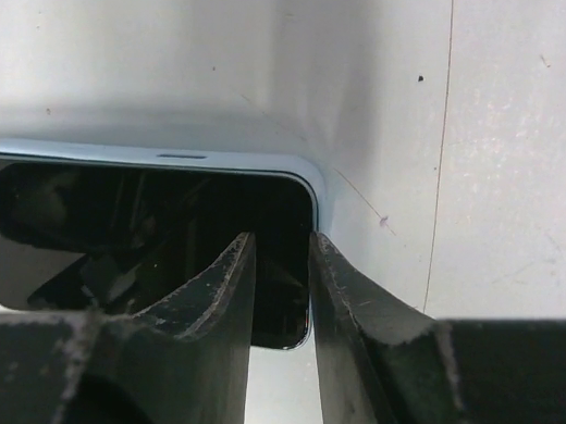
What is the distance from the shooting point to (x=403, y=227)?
0.525ft

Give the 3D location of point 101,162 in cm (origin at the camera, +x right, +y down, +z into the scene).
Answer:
(-7.1, -2.0, 16.5)

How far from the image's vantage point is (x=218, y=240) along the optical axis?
16.7cm

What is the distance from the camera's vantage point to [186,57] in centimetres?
15.3

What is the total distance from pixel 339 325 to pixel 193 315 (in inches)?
1.06

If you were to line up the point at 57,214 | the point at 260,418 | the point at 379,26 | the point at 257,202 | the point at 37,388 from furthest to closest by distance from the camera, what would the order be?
1. the point at 260,418
2. the point at 57,214
3. the point at 257,202
4. the point at 379,26
5. the point at 37,388

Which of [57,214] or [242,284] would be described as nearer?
[242,284]

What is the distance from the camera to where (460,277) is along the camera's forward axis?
16.2 cm

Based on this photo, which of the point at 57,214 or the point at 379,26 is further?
the point at 57,214

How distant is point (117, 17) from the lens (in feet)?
0.50

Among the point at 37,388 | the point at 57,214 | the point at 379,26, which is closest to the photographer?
the point at 37,388

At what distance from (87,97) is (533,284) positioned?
0.609 ft

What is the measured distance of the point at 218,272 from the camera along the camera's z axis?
10.5cm

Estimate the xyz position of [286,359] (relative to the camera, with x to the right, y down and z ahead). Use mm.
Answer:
(1, 66, 197)

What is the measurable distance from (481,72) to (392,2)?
36 millimetres

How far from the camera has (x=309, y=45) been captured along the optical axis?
142 mm

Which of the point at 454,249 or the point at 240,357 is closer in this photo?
the point at 240,357

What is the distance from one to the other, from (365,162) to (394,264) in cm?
4.3

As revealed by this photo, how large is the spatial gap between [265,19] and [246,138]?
0.04m

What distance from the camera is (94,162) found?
0.17 metres

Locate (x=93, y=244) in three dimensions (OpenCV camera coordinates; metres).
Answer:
(-0.080, 0.013, 0.180)

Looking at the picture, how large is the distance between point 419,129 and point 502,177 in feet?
0.11

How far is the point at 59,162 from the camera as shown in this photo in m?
0.17
